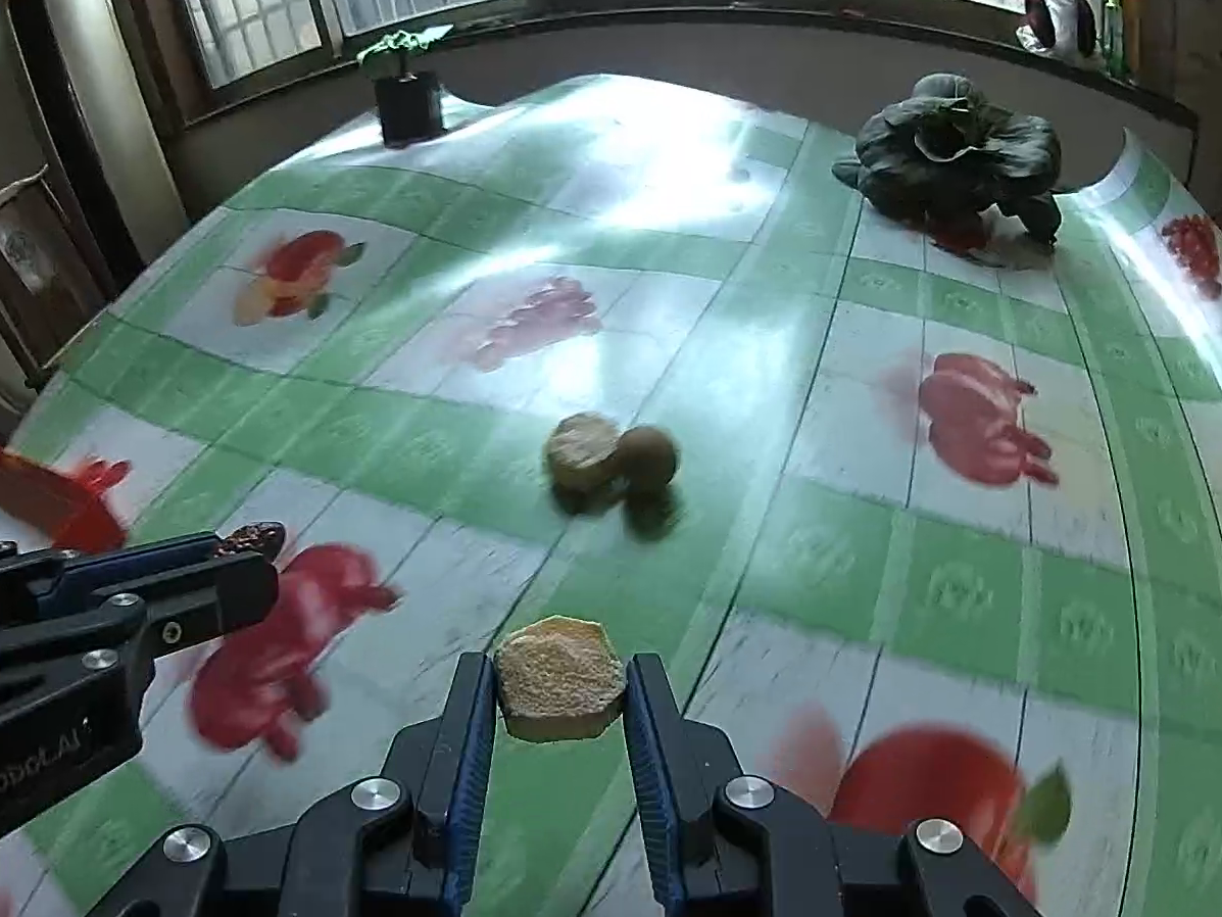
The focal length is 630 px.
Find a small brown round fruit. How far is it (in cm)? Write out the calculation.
Pixel: (646, 455)
Endpoints: (647, 426), (647, 493)
Size in the image = 493 - 426 = 67 px
Real size ~ 2.2 cm
Distance from the camera = focal length * real size / size in the image = 630 * 2.2 / 67 = 20.7 cm
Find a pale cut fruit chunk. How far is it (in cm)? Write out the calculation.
Pixel: (561, 681)
Endpoints: (554, 617), (567, 739)
Size in the image = sqrt((567 - 554)**2 + (739 - 617)**2) = 123 px
Real size ~ 2.4 cm
Distance from the camera = focal length * real size / size in the image = 630 * 2.4 / 123 = 12.3 cm
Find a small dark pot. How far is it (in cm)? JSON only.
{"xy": [408, 105], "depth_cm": 45.1}
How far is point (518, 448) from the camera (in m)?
0.24
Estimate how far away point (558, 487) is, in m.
0.23
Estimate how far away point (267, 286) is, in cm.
37.5
